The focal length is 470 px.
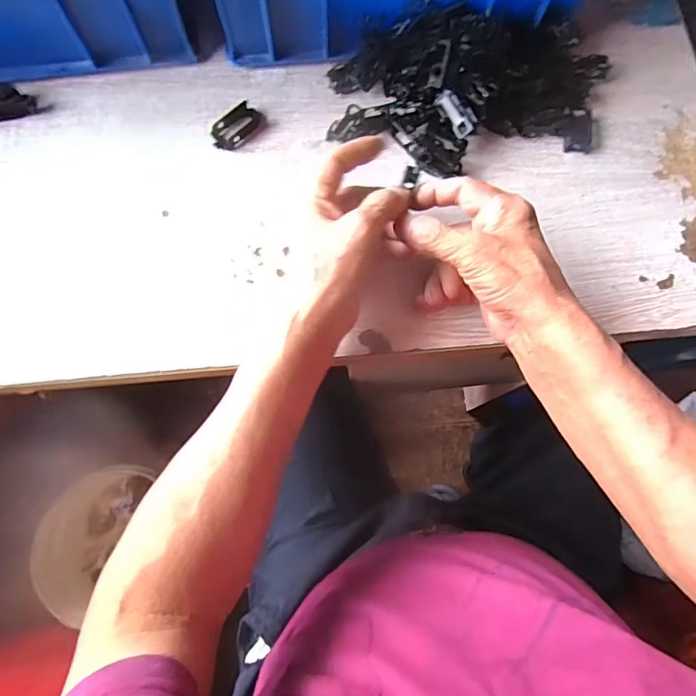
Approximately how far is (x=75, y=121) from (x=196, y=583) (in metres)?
0.400

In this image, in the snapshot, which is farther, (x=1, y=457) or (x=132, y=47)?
(x=1, y=457)

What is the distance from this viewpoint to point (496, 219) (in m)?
0.327

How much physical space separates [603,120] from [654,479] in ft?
1.116

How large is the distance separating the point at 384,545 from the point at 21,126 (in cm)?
49.4

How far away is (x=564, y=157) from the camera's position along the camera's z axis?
17.03 inches

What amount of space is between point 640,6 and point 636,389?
45.0 cm

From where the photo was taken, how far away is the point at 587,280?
404mm

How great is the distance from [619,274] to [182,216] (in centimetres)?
37.6

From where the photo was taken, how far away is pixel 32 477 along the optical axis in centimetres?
109.9

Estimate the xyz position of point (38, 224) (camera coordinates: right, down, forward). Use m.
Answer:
(-0.270, -0.107, 0.413)

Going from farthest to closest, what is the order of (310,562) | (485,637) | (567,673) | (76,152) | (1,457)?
(1,457)
(310,562)
(76,152)
(485,637)
(567,673)

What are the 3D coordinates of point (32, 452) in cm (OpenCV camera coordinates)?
(-72.4, 24.0, 108.9)

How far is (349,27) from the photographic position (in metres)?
0.418

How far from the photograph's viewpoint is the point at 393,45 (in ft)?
1.387

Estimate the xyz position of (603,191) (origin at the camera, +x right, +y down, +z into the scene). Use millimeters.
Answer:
(228, -139, 422)

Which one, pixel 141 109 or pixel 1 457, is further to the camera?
pixel 1 457

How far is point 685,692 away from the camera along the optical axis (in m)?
0.231

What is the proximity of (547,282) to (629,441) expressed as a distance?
0.107 m

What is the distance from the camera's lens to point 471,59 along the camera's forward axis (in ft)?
1.290

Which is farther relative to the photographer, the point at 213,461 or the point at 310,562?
the point at 310,562

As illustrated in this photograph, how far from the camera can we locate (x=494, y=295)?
310 millimetres

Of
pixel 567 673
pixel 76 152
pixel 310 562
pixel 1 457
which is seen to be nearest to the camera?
pixel 567 673
